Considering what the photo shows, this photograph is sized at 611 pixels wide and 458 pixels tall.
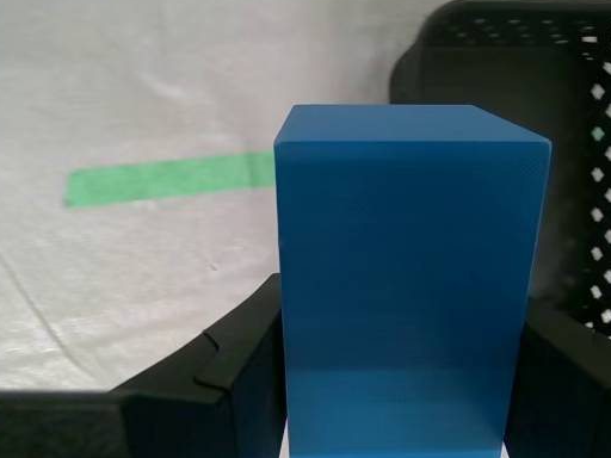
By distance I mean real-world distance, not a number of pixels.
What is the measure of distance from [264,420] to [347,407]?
0.017m

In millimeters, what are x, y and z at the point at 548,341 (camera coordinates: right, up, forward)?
(37, -17, 69)

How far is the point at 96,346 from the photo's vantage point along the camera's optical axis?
0.258 meters

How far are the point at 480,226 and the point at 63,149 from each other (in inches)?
9.10

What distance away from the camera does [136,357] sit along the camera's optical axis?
0.261m

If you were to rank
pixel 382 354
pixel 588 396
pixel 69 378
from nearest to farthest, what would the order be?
pixel 588 396 < pixel 382 354 < pixel 69 378

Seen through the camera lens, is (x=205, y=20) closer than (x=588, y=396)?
No

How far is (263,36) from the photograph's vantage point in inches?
9.64

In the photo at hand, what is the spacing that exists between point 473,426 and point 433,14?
174mm

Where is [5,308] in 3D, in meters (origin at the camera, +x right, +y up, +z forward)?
(-0.153, -0.040, 0.250)

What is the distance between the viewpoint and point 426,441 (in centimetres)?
8.7

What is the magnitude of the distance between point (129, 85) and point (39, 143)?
53mm

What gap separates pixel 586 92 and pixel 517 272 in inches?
9.93

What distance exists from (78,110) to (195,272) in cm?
10.1

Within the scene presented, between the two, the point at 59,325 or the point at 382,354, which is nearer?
the point at 382,354

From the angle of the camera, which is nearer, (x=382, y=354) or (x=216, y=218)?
(x=382, y=354)

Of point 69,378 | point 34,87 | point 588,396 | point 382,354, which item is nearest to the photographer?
point 588,396

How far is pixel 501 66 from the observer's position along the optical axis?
10.27 inches

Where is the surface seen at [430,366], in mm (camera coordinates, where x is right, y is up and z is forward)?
(21, -24, 79)

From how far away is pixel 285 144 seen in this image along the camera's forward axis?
0.066m

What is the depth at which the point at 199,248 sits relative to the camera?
10.11 inches

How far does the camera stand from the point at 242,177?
254 mm

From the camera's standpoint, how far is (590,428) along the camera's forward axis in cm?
5.9
